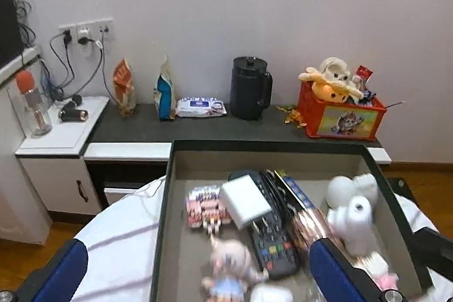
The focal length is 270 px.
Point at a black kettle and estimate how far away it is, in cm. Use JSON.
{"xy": [250, 88], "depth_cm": 93.7}
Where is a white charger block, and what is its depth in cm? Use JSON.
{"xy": [246, 203], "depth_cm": 27.8}
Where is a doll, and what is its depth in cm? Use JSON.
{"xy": [228, 276], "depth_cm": 23.2}
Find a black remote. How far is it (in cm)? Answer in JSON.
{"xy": [271, 247], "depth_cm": 26.7}
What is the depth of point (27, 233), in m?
0.975
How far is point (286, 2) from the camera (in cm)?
84.6
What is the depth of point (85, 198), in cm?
101.5
